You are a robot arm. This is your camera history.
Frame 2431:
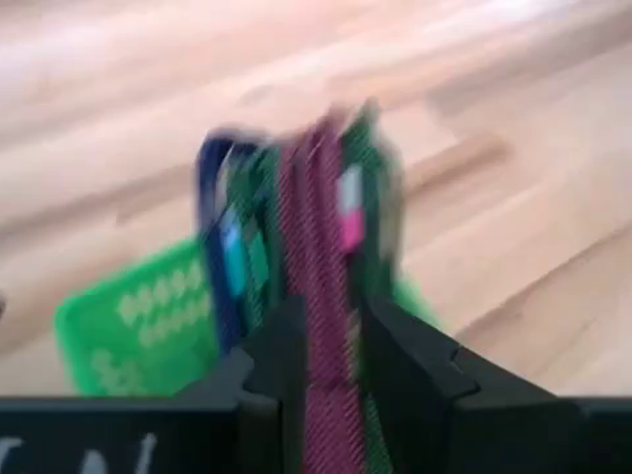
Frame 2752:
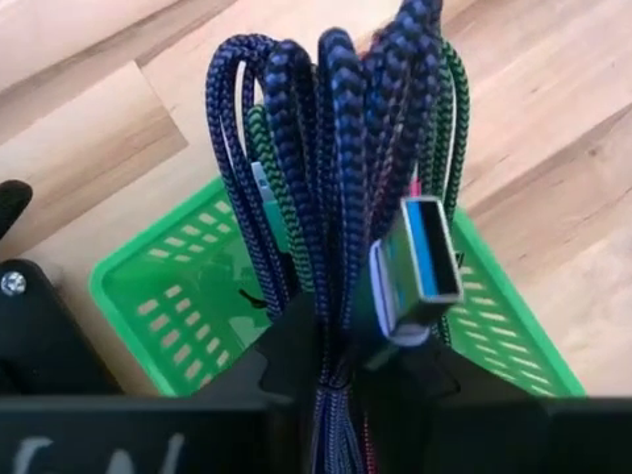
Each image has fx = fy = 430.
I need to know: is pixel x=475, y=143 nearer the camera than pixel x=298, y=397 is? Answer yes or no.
no
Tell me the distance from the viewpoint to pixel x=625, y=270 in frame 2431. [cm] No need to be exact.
25 centimeters
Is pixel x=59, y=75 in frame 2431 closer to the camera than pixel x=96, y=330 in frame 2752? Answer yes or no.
no
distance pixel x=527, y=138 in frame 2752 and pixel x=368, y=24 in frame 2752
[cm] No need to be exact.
9 centimeters
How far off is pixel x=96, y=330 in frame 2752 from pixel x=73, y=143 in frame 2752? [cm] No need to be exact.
8 centimeters
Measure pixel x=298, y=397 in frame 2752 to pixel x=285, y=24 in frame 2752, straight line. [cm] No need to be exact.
18 centimeters
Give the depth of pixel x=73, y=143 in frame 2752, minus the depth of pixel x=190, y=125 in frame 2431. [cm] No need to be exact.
-6 centimeters
